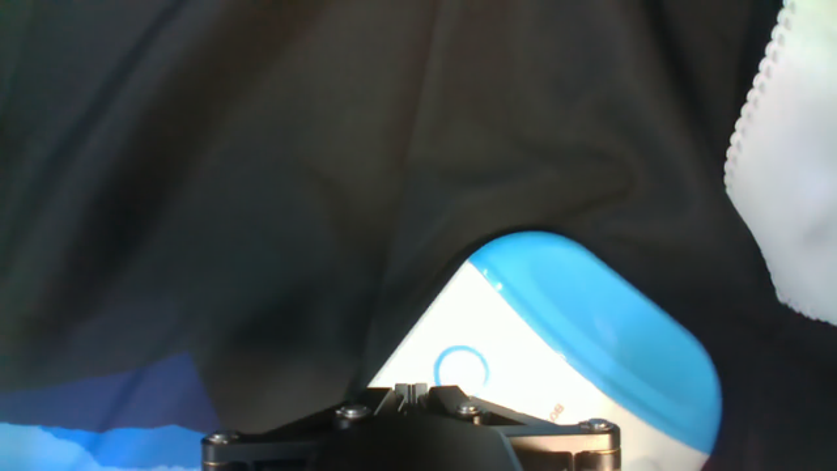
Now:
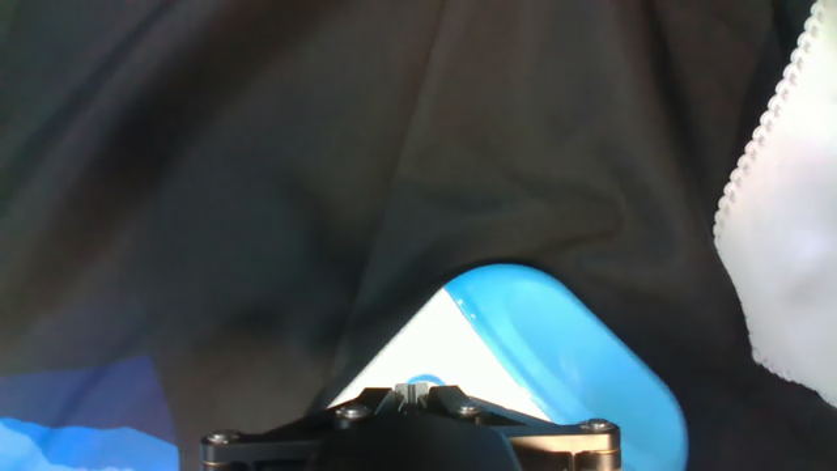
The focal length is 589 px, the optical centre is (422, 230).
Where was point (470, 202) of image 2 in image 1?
[484, 175]
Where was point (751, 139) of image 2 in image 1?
[752, 87]
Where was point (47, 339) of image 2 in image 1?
[87, 348]
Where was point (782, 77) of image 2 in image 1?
[777, 23]
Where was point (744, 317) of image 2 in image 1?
[764, 260]
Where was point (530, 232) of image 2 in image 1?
[545, 199]
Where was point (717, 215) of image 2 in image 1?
[726, 165]
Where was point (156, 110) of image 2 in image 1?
[171, 115]
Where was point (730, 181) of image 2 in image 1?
[735, 131]
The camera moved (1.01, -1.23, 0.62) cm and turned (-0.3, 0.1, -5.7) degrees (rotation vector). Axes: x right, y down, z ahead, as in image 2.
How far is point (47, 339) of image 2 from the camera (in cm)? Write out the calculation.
In image 1: (87, 348)
Lens distortion: small
Without the rotation = (87, 348) rotated by (0.3, -0.1, 5.7) degrees = (76, 311)
Parallax in x = 76 - 47 = 29 px
Pixels from centre = 76 - 422 = -346 px
Depth = (focal length * move right - pixels from centre * move ahead) / parallax = (589 * 1.01 - (-346) * 0.62) / 29 = (594.89 - (-214.52)) / 29 = 809.41 / 29 = 27.9 cm
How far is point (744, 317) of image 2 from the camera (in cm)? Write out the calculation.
In image 1: (764, 260)
Lens distortion: small
Without the rotation = (764, 260) rotated by (0.3, -0.1, 5.7) degrees = (758, 291)
Parallax in y = 291 - 317 = -26 px
Pixels from centre = 291 - 230 = 61 px
Depth = (focal length * move down - pixels from centre * move ahead) / parallax = (589 * (-1.23) - 61 * 0.62) / (-26) = (-724.47 - 37.82) / (-26) = -762.29 / (-26) = 29.3 cm
